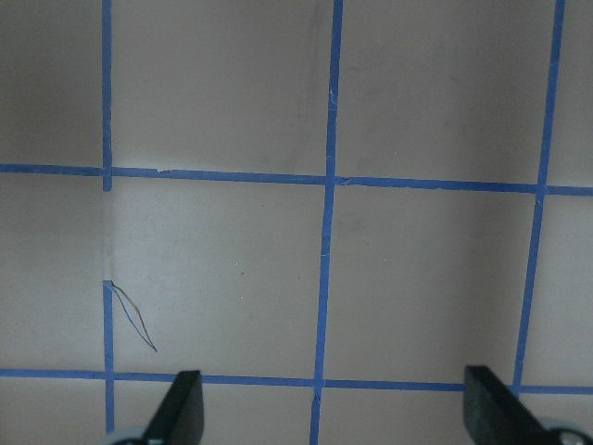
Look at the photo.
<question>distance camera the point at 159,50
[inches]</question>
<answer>18.0 inches</answer>
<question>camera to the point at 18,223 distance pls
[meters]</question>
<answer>0.481 meters</answer>
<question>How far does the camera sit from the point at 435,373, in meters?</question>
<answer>0.513 meters</answer>
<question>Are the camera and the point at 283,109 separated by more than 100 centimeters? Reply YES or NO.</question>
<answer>NO</answer>
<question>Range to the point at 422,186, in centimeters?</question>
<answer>48.1 centimeters</answer>
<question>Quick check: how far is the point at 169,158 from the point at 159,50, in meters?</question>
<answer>0.113 meters</answer>
